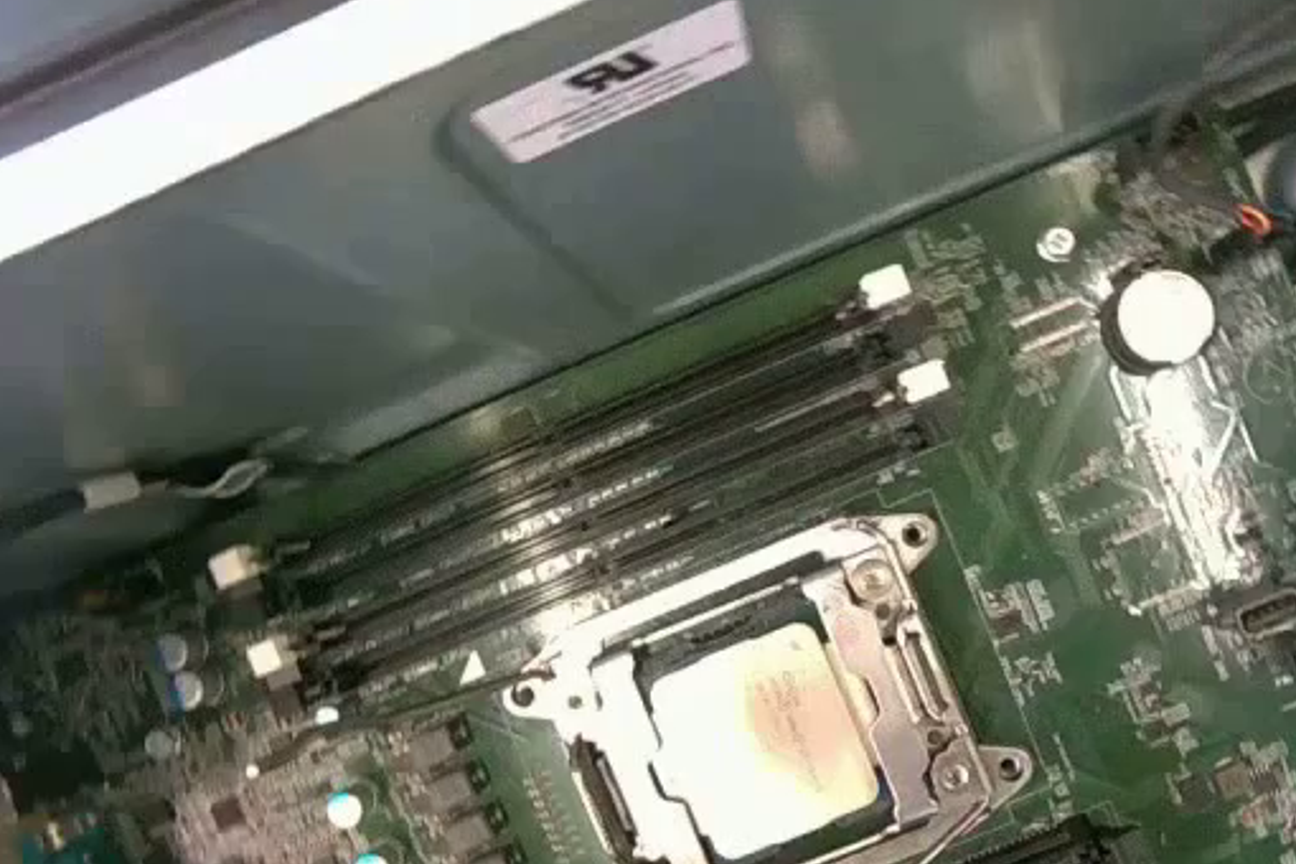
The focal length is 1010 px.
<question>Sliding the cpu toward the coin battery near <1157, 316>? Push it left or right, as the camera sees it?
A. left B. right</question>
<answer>B</answer>
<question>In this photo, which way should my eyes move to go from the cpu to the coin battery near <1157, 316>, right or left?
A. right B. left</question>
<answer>A</answer>
